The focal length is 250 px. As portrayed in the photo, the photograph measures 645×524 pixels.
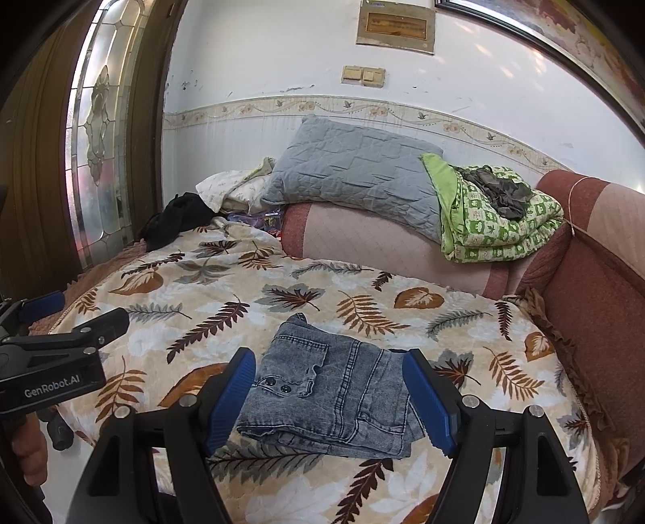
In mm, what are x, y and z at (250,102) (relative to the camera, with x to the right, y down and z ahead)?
(-350, -845, 877)

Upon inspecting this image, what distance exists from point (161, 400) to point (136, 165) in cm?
122.3

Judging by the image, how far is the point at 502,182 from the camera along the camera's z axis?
613 millimetres

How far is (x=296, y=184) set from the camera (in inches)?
29.18

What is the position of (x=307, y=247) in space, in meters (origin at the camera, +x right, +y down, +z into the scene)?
(-0.062, -0.121, 0.804)

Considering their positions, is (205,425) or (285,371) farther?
(285,371)

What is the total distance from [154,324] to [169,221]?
0.492m

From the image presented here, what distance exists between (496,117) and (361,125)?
0.595m

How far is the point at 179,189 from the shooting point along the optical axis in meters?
1.177

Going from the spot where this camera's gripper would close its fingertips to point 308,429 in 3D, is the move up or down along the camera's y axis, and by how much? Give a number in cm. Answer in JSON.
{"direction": "down", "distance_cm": 12.7}

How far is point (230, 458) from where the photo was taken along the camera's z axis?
0.794 ft

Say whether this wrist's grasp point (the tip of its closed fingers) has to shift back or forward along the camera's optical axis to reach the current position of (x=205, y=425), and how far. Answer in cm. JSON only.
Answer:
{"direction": "back", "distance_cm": 6.0}

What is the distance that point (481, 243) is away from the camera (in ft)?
1.893

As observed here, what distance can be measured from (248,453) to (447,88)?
1.242 m

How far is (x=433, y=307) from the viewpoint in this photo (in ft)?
2.015

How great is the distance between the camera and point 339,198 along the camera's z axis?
73.6 cm

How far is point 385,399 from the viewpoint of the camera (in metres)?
0.311

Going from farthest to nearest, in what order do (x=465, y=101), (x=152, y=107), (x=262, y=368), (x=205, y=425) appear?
(x=152, y=107)
(x=465, y=101)
(x=262, y=368)
(x=205, y=425)

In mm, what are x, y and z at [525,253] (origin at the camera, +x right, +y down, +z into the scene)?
(631, -100, 597)

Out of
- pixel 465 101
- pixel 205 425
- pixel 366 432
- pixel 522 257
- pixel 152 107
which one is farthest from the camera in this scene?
pixel 152 107

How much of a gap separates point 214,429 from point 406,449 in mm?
287

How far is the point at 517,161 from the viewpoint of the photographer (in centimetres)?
71.4

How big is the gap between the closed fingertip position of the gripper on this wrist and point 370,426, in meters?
0.203

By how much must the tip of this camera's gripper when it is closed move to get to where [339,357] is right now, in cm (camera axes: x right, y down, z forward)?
(1.9, 7.8, 24.9)

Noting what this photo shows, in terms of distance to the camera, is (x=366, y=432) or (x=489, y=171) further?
(x=489, y=171)

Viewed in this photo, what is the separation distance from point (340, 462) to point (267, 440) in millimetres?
100
